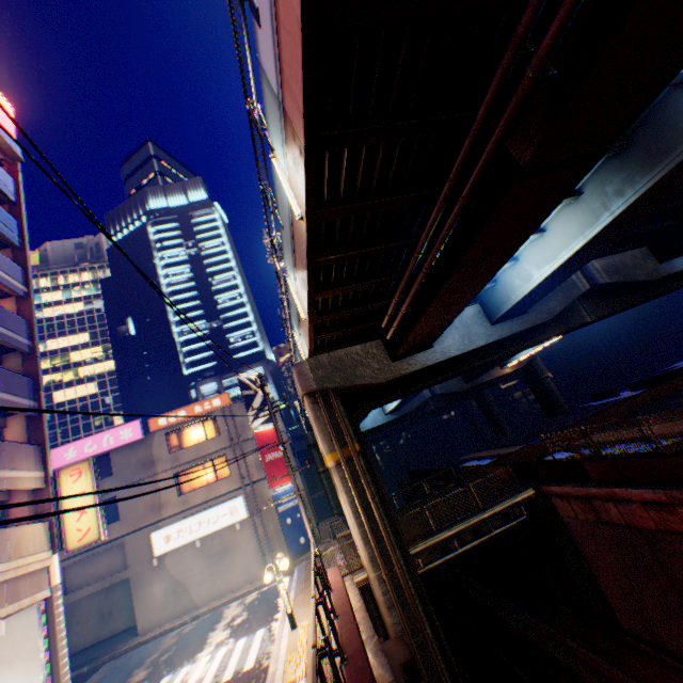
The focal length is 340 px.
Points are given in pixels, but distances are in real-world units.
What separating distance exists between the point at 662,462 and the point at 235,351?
177ft

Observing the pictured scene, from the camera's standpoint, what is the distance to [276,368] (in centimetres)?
5634

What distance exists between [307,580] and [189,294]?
53519 millimetres

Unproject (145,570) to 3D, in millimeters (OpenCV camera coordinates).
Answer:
(-12571, 14695, 21922)

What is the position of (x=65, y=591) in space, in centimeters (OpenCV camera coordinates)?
(-1715, 1556, 2123)

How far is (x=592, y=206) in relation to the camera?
1035cm

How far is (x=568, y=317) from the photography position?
18953 millimetres

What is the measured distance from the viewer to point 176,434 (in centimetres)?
2562

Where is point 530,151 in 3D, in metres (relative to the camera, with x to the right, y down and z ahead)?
(3.13, -3.15, 5.64)

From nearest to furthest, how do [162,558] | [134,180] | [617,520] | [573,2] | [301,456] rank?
[573,2], [617,520], [162,558], [301,456], [134,180]

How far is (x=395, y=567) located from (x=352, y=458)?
422cm

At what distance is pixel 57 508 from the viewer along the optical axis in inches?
557

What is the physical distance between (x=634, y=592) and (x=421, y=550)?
7.95 meters

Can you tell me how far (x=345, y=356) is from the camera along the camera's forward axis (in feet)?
50.9

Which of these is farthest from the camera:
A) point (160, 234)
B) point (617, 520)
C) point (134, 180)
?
point (134, 180)

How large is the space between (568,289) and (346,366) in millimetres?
12552

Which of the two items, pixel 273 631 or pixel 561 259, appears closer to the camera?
pixel 561 259

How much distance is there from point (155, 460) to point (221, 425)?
4971 millimetres

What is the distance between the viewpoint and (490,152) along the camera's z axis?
600 centimetres

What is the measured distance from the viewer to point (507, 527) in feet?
67.7

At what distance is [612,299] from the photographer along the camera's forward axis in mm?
19656

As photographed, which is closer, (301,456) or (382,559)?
(382,559)

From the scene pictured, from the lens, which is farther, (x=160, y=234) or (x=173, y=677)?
(x=160, y=234)
